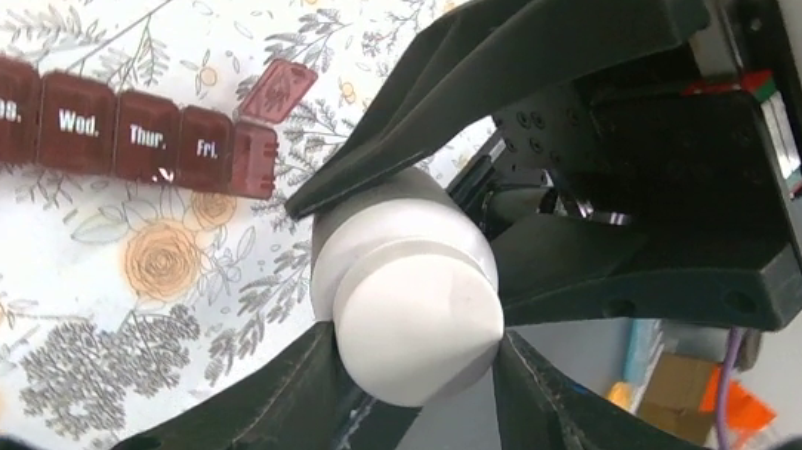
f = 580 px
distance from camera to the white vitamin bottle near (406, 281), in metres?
0.129 metres

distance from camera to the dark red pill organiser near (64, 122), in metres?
0.230 metres

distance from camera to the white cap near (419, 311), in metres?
0.131 metres

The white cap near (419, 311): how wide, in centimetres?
3.8 centimetres

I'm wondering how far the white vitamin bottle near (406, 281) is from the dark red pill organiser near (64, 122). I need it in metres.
0.183 metres

